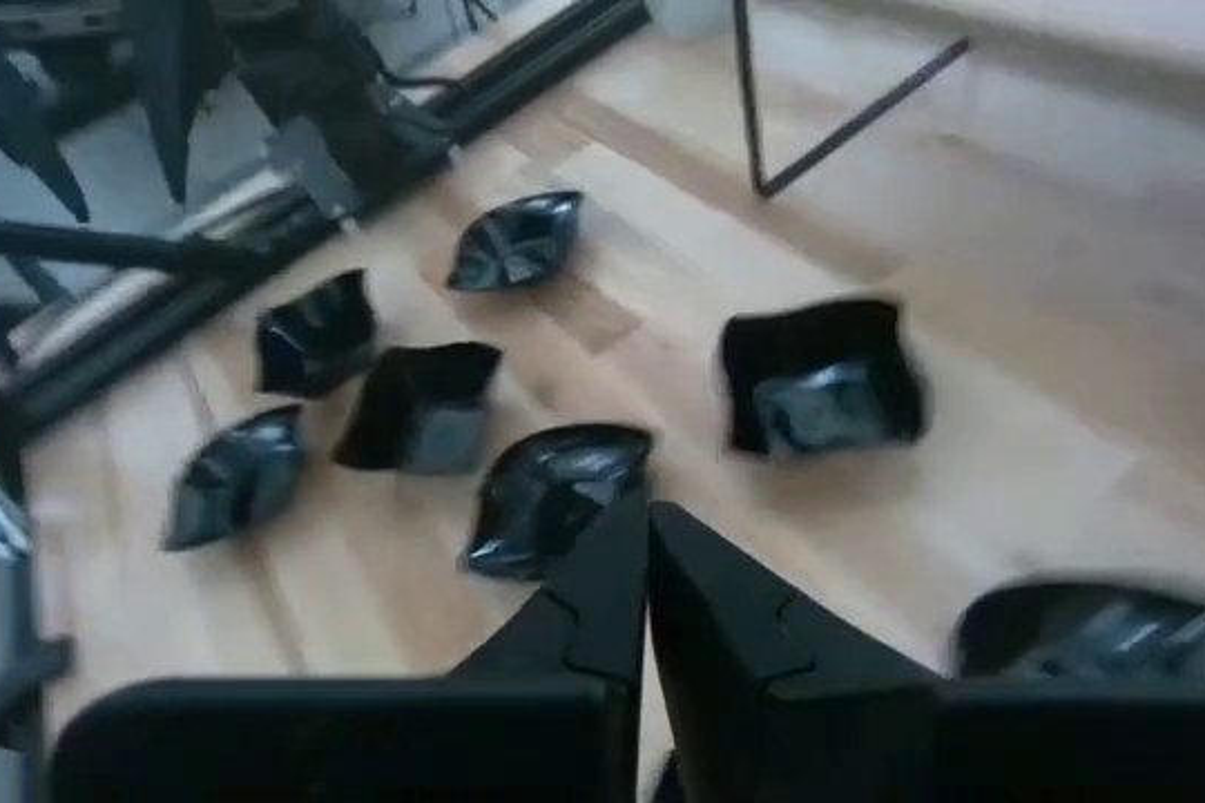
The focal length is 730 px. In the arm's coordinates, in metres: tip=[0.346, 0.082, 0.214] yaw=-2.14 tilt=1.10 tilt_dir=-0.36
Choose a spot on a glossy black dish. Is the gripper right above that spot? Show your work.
Glossy black dish: at (420, 420)
Where the gripper would land: below the picture
Offset right in the picture ~ -0.181 m
Offset up in the picture ~ 0.209 m
Picture right, in the arm's axes = (cos(yaw), sin(yaw)) = (cos(-2.14), sin(-2.14)) = (-0.539, -0.842)
Picture up, in the arm's axes = (-sin(yaw), cos(yaw)) = (0.842, -0.539)
Move = offset right * picture right + offset up * picture up = -0.181 * (-0.539, -0.842) + 0.209 * (0.842, -0.539) = (0.274, 0.040) m
Target = tip + move = (0.346, 0.082) + (0.274, 0.040) = (0.620, 0.122) m
Length of the move = sqrt(0.274**2 + 0.040**2) = 0.277 m
Lined up (within 0.02 m)? 0.277 >= 0.02, so no
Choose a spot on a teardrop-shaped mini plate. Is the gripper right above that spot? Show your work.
Teardrop-shaped mini plate: at (518, 242)
Where the gripper would land: below the picture
Offset right in the picture ~ -0.120 m
Offset up in the picture ~ 0.334 m
Picture right, in the arm's axes = (cos(yaw), sin(yaw)) = (cos(-2.14), sin(-2.14)) = (-0.539, -0.842)
Picture up, in the arm's axes = (-sin(yaw), cos(yaw)) = (0.842, -0.539)
Move = offset right * picture right + offset up * picture up = -0.120 * (-0.539, -0.842) + 0.334 * (0.842, -0.539) = (0.346, -0.079) m
Target = tip + move = (0.346, 0.082) + (0.346, -0.079) = (0.692, 0.003) m
Length of the move = sqrt(0.346**2 + (-0.079)**2) = 0.355 m
Lined up (within 0.02 m)? 0.355 >= 0.02, so no
